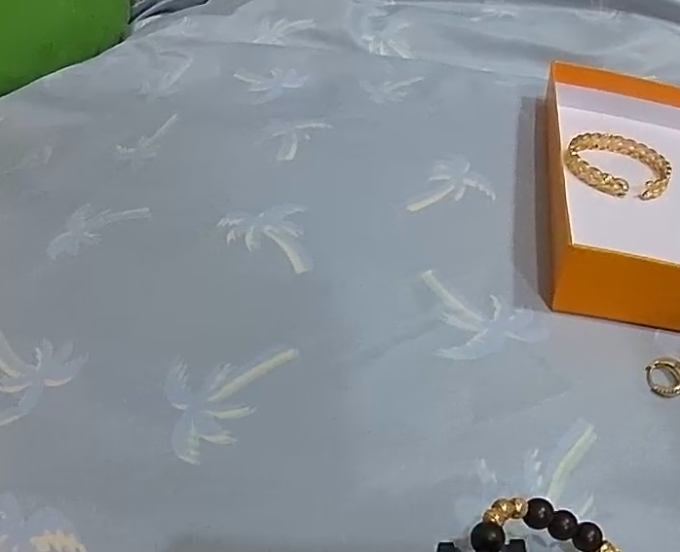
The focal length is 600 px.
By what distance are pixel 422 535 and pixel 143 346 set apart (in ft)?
0.390

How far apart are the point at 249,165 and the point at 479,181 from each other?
115mm

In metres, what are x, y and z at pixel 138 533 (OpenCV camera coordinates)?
(-0.059, 0.067, 0.150)

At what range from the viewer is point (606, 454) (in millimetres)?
162

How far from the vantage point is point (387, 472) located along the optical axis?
0.162 m

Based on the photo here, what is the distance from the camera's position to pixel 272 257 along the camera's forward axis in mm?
243

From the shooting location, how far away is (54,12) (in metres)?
0.446

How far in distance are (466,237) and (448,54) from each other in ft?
0.756

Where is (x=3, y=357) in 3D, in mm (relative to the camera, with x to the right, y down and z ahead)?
(-134, 24, 208)

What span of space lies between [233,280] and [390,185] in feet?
0.306

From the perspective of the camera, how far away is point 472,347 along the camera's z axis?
20.0 cm

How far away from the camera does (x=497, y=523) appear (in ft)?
0.459

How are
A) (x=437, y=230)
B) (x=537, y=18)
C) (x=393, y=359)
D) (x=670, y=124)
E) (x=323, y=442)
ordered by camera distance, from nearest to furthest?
1. (x=323, y=442)
2. (x=393, y=359)
3. (x=437, y=230)
4. (x=670, y=124)
5. (x=537, y=18)

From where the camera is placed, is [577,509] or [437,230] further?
[437,230]

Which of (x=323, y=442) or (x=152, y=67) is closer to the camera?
(x=323, y=442)

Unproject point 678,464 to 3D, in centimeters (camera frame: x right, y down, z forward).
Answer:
(10.4, 5.6, 15.7)

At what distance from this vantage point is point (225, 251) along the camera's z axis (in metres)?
0.248

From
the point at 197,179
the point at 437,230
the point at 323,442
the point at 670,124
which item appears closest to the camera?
the point at 323,442

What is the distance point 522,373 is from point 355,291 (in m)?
0.070

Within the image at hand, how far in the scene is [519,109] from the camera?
13.92 inches

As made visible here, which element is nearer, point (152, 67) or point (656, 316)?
point (656, 316)

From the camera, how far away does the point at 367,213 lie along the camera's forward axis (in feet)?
0.870

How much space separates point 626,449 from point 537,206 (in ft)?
0.449
